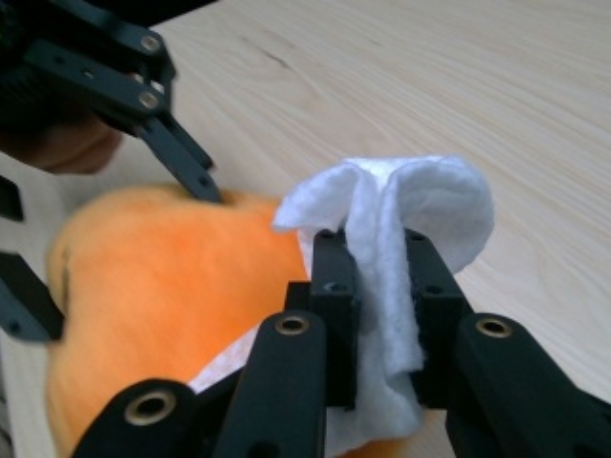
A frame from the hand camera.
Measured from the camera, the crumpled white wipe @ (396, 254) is 3 in away.
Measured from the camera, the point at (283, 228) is 4 in away.
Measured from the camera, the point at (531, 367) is 2 in away.
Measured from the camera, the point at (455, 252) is 5 in away.
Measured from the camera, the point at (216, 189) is 6 in away.
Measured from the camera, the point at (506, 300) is 8 in away.
